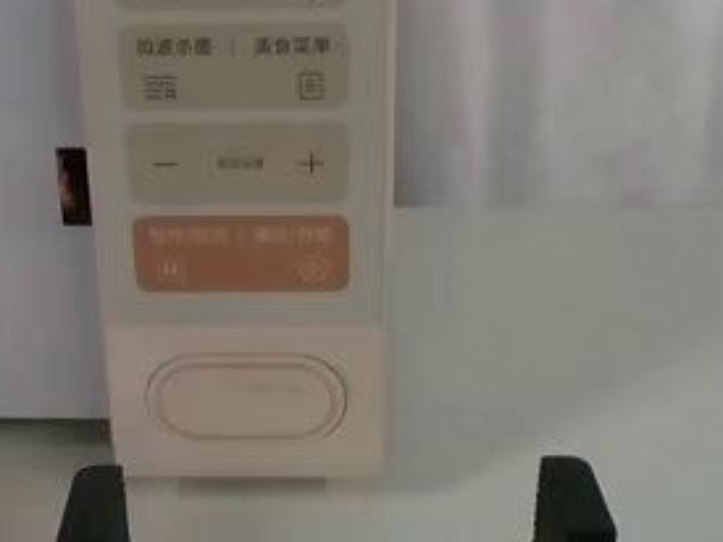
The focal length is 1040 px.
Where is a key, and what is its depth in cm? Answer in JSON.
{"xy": [237, 256], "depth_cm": 28.0}
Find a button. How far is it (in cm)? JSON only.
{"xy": [245, 398], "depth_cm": 29.6}
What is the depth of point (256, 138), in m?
0.269
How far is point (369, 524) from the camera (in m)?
0.307
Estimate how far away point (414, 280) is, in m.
0.449
